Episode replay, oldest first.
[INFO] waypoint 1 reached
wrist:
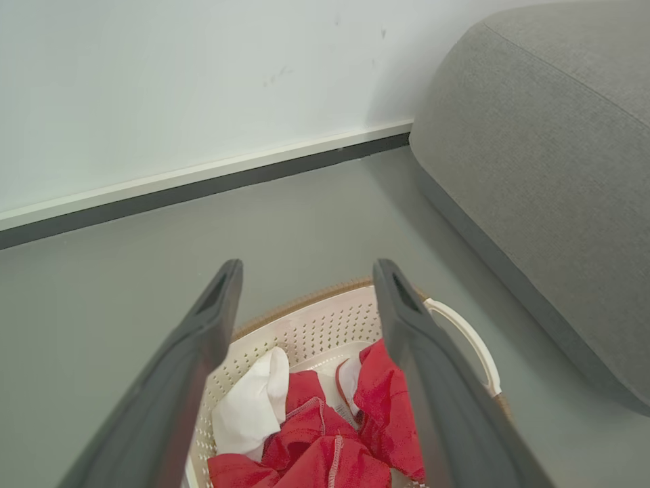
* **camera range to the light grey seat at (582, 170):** 36.4 cm
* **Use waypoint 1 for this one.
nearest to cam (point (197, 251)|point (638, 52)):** Point (638, 52)
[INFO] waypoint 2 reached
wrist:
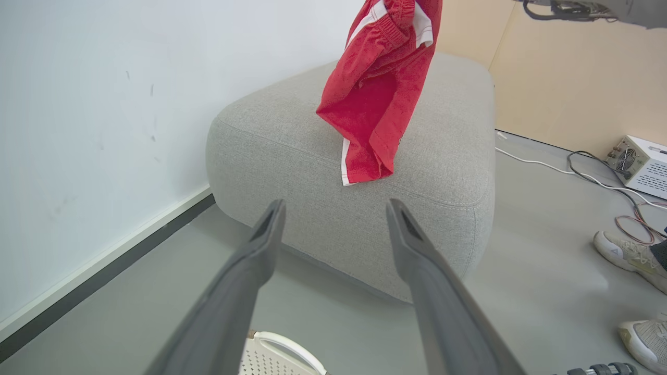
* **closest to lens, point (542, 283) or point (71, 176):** Point (71, 176)
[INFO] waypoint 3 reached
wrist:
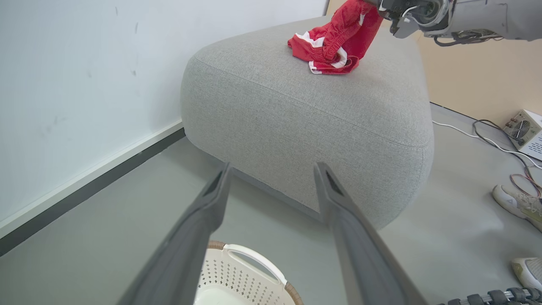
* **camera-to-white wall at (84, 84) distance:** 38.3 cm
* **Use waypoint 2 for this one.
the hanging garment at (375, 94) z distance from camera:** 36.1 cm
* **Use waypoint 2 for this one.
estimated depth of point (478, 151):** 44.5 cm
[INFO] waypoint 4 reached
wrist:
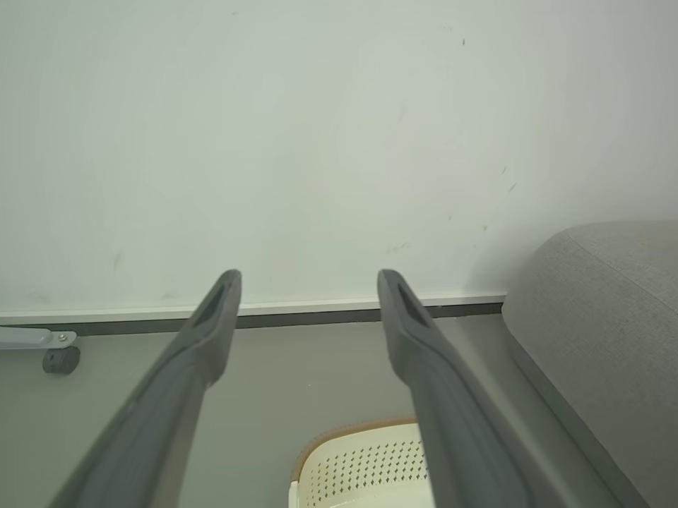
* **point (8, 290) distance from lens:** 58.2 cm
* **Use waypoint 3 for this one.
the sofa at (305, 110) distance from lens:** 36.1 cm
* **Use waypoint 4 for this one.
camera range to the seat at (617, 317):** 50.9 cm
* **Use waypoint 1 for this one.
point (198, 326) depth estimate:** 7.9 cm
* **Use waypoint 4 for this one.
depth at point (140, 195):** 56.1 cm
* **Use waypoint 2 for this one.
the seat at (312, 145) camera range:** 41.6 cm
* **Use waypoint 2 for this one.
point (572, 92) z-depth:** 107.2 cm
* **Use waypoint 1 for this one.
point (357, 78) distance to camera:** 58.3 cm
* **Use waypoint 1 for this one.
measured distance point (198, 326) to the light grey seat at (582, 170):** 43.6 cm
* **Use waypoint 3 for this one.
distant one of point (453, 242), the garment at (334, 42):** Point (453, 242)
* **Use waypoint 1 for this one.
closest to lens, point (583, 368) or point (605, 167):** Point (605, 167)
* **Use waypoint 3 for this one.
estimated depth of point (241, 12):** 68.0 cm
